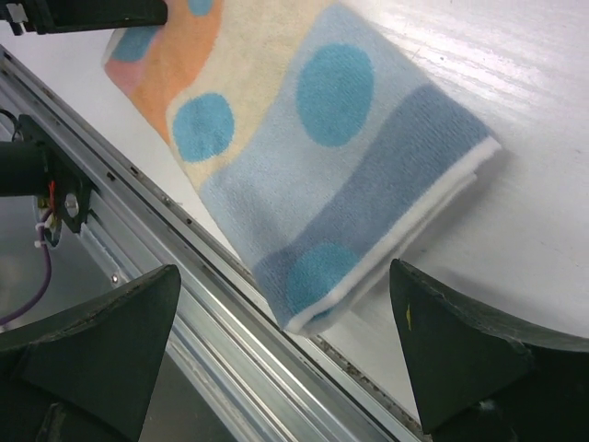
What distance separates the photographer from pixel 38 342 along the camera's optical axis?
7.1 centimetres

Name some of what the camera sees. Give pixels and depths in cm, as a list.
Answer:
- towel (322, 157): 19.1 cm
- metal rail (185, 305): 29.7 cm

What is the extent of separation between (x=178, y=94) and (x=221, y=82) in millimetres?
49

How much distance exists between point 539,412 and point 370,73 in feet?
0.489

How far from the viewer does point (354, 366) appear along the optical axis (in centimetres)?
20.1

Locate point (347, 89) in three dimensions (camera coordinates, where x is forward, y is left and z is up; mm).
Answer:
(177, -25, 65)

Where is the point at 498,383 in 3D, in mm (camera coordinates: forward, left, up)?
(69, -39, -31)

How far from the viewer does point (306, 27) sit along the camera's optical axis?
190 millimetres

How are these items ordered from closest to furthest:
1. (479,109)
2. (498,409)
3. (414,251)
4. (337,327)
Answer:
(498,409), (479,109), (414,251), (337,327)

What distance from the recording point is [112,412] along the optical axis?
0.095 m

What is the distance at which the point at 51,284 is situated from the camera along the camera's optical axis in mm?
477

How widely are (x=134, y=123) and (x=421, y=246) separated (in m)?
0.262

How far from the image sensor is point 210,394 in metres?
0.289

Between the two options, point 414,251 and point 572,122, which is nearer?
point 572,122

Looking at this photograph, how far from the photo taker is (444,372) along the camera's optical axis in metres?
0.095

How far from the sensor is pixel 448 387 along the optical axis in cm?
9.3

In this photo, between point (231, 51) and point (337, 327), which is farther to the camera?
point (231, 51)

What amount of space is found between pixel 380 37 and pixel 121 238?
11.61 inches
